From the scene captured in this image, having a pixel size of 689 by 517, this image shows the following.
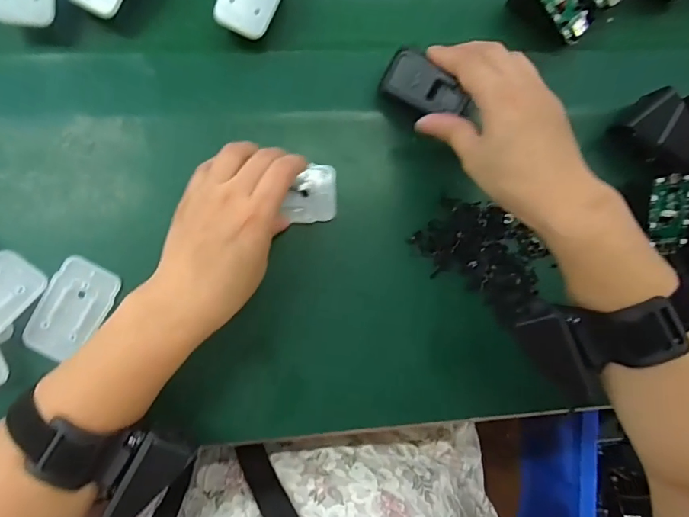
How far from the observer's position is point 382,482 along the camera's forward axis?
0.364 meters

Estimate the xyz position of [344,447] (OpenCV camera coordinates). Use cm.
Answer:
(-0.1, 16.2, 38.8)

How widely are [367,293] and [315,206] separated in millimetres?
79

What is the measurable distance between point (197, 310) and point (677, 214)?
1.201ft

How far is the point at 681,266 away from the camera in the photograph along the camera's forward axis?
38.8cm

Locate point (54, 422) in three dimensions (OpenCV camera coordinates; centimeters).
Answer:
(-15.7, 8.9, 22.9)

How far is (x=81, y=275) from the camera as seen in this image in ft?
0.995

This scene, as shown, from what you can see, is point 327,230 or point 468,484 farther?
point 468,484

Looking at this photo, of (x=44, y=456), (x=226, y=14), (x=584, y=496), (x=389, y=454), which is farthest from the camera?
(x=584, y=496)

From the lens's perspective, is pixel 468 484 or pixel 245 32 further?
pixel 468 484

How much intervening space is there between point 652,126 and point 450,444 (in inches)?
12.35

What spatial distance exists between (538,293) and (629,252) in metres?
0.102

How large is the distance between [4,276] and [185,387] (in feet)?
0.481

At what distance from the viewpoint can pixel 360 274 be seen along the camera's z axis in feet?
1.154

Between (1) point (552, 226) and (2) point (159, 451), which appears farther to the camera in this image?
(1) point (552, 226)

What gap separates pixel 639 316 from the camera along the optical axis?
271 mm

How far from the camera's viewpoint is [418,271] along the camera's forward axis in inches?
14.16

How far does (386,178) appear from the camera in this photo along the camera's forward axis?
0.362 metres

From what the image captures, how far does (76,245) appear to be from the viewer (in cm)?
30.6

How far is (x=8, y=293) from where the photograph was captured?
28.4 cm

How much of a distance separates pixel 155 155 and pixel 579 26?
0.358 metres

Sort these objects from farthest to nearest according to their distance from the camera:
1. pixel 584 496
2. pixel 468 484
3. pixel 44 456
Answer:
pixel 584 496, pixel 468 484, pixel 44 456

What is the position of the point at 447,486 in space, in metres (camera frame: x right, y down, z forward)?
(0.088, 0.198, 0.401)
